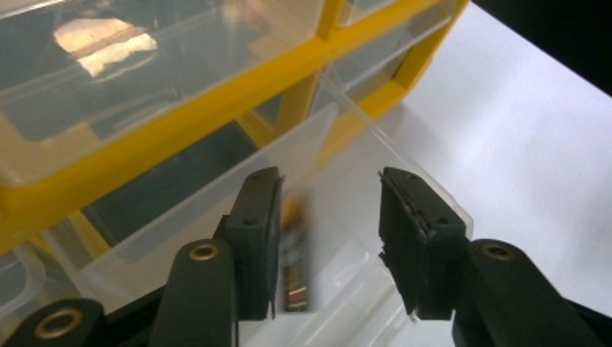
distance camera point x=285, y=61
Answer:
Depth: 0.133 meters.
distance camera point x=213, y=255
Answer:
Depth: 0.069 meters.
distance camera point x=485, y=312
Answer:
Depth: 0.063 meters.
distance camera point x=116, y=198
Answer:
Depth: 0.200 meters.
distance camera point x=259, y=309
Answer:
Depth: 0.078 meters.
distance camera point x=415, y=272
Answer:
Depth: 0.081 meters.
